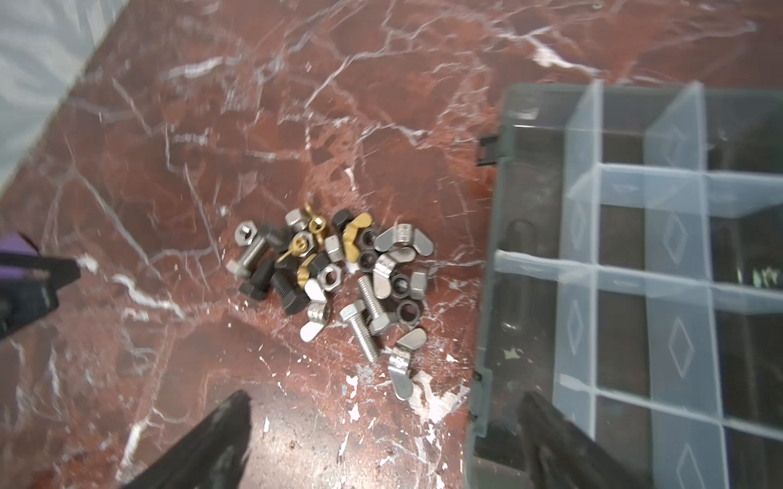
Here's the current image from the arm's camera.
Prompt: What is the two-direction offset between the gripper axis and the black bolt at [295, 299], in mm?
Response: 84 millimeters left and 68 millimeters down

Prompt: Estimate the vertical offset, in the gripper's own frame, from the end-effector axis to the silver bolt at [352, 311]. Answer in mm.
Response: 69 millimeters down

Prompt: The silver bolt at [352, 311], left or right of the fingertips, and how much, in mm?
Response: 30 millimeters left

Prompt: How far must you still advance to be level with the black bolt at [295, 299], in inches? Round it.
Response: About 6 inches

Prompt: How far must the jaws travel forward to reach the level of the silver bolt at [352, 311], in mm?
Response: About 130 millimeters

